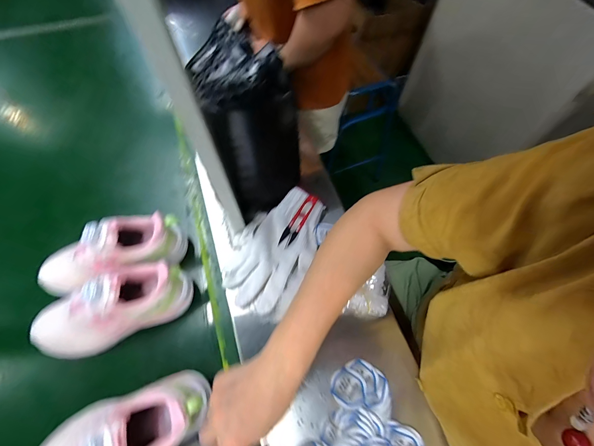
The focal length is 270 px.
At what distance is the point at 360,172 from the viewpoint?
1.252 m

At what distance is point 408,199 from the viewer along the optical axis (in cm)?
28.1

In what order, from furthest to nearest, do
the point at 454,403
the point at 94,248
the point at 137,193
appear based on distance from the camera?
1. the point at 137,193
2. the point at 94,248
3. the point at 454,403

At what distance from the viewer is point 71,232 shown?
51.2 centimetres

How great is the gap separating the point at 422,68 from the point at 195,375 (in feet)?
4.837

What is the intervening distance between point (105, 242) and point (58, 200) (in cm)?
28.6

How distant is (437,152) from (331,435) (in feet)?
5.697

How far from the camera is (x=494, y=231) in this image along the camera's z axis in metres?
0.214

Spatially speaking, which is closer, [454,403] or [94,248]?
[454,403]

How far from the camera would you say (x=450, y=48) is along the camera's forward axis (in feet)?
3.789

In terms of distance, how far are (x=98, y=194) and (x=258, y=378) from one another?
49.1cm

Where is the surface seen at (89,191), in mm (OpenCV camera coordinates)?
(-419, -64, 547)

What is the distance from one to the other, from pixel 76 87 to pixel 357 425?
89.6 cm

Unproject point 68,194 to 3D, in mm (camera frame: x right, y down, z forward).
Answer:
(-469, -58, 554)

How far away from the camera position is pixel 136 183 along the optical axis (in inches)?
21.22

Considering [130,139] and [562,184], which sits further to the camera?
[130,139]

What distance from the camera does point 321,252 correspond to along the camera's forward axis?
32.6 centimetres

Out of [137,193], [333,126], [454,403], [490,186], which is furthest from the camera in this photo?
[333,126]

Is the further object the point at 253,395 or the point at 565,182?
the point at 253,395

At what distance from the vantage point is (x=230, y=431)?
0.258 m

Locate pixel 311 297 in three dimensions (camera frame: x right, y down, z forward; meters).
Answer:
(0.017, 0.086, 0.310)

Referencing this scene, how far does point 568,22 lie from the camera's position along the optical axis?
902 mm

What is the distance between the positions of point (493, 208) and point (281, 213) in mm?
308
